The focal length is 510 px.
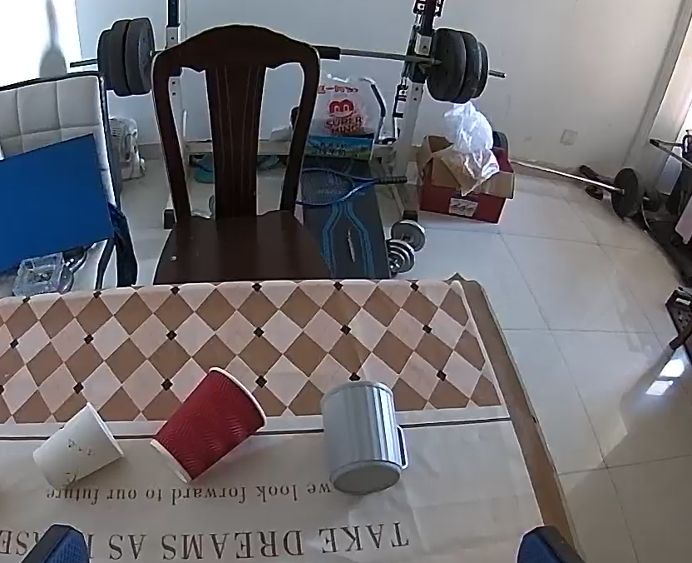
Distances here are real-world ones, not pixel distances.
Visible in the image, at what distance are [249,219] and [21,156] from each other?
69.2 cm

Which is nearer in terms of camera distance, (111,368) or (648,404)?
(111,368)

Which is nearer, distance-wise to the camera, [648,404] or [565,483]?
[565,483]

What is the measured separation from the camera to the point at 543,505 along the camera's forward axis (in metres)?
0.57

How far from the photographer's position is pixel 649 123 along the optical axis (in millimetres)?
2716

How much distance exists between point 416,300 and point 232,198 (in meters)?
0.82

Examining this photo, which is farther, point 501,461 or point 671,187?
point 671,187

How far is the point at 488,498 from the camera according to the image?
22.47 inches

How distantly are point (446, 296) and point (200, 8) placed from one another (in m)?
2.02

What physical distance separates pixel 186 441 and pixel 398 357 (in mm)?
329

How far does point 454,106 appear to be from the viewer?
7.308 feet

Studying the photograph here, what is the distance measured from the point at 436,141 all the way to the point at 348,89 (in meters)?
0.52

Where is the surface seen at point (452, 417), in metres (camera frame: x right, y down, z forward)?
(0.144, 0.176, 0.654)

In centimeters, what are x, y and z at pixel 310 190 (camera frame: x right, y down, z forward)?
(-13.9, -37.5, 207.6)

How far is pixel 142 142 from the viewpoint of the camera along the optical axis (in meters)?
2.48

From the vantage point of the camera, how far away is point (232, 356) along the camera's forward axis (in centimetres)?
68.1

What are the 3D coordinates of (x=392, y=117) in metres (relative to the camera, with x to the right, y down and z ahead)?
(0.237, -0.814, 2.435)

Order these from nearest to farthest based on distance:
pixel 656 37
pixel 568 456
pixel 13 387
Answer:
1. pixel 13 387
2. pixel 568 456
3. pixel 656 37

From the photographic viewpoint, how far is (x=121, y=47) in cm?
170.7

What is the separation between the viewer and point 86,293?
2.410 ft

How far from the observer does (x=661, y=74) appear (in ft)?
8.30

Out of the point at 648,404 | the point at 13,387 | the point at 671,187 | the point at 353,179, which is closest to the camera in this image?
the point at 13,387

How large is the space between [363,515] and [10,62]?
5.903 ft
